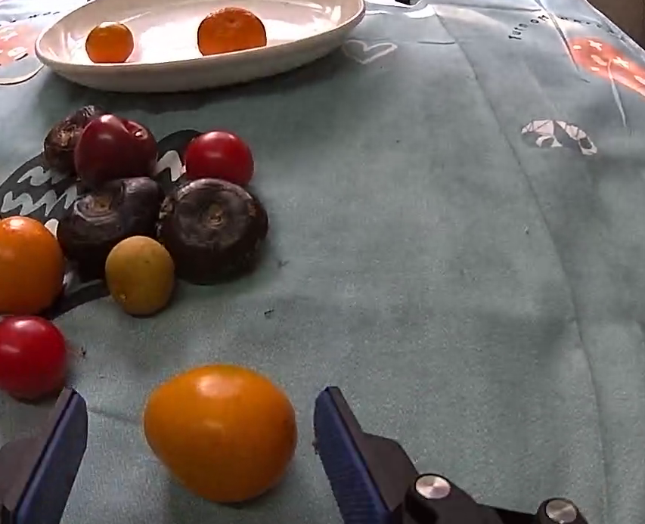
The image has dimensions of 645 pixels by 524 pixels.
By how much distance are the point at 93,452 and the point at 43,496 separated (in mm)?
60

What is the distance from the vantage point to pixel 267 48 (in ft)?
0.788

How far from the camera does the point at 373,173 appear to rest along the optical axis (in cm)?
21.7

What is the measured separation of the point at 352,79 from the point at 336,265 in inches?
6.31

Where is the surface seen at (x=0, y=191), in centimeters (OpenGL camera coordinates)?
(-17.4, 4.2, -20.9)

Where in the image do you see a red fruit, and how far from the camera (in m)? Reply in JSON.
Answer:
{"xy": [21, 354], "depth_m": 0.124}

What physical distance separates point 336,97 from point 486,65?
0.418 ft

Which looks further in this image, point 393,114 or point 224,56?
point 393,114

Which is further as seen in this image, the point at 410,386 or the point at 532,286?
the point at 532,286

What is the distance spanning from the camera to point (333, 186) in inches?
8.28

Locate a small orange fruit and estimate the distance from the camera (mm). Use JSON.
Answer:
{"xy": [222, 429], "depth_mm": 106}

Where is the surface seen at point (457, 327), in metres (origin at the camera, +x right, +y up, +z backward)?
(0.048, -0.022, -0.160)

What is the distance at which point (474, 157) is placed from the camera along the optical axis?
0.225 metres

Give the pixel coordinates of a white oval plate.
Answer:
(316, 28)

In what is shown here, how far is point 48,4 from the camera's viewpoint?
45.6 cm

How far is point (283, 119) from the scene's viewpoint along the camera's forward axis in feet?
0.819

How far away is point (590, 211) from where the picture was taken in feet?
0.658

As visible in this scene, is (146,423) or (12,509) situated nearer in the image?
(12,509)

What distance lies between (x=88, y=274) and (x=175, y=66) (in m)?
0.127

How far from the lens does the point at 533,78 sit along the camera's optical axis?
0.291 meters
